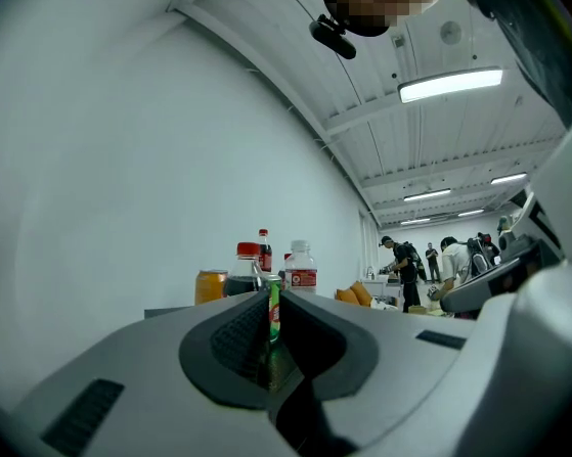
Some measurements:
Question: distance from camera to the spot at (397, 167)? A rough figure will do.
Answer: 248 centimetres

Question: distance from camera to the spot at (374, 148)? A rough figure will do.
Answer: 209 centimetres

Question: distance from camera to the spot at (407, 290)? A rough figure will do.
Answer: 226 centimetres

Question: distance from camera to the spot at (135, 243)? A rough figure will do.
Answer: 40 centimetres

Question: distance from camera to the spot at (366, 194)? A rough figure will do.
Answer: 351 centimetres

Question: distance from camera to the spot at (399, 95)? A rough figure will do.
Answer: 92 centimetres

